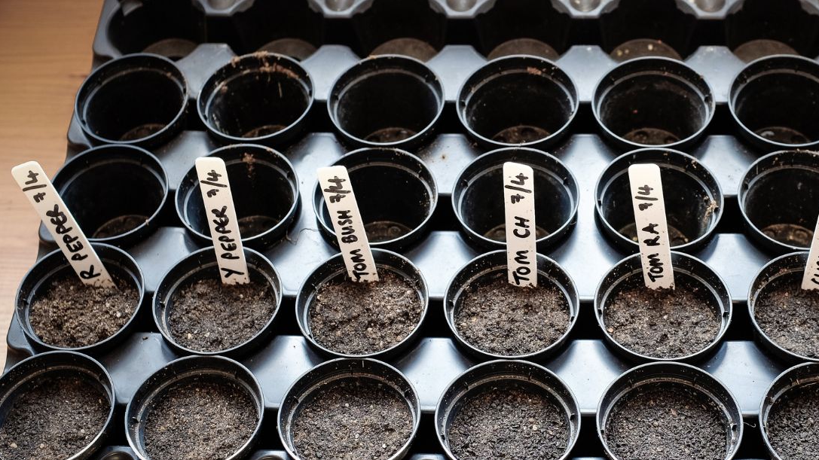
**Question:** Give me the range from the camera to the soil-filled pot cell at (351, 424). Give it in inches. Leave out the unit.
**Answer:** 24.7

